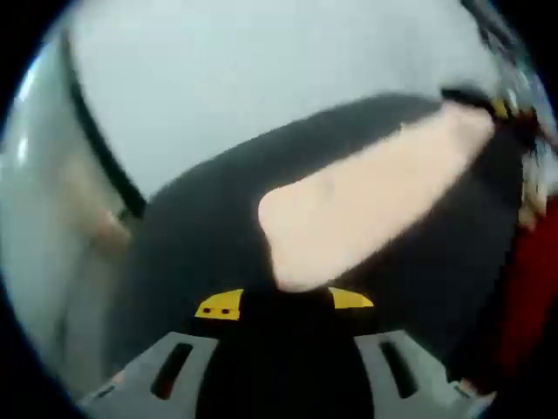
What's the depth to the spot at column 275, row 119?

Around 60.3 cm.

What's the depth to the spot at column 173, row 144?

Around 52.3 cm.

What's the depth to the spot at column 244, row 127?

Around 58.6 cm.

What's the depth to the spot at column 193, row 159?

Around 57.6 cm.

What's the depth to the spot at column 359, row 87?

Around 61.0 cm.

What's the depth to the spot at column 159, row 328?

Around 14.4 cm.

